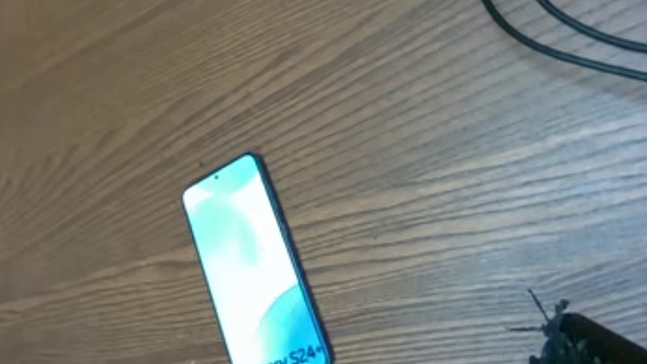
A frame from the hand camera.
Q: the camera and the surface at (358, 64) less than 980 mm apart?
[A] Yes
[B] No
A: [A]
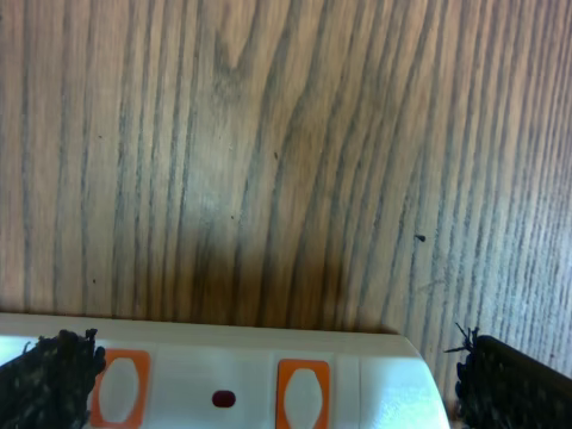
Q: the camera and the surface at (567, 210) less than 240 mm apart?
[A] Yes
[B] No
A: [A]
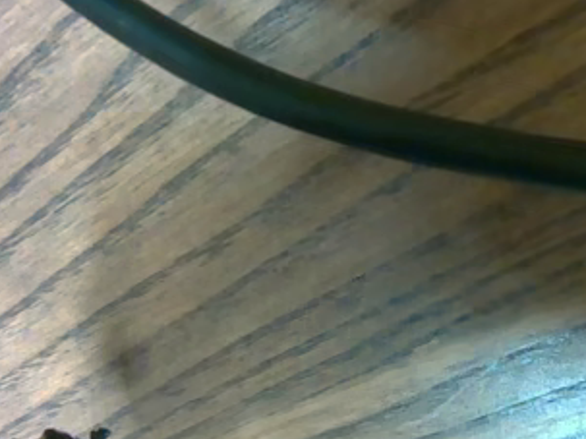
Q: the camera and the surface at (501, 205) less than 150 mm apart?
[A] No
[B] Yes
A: [B]
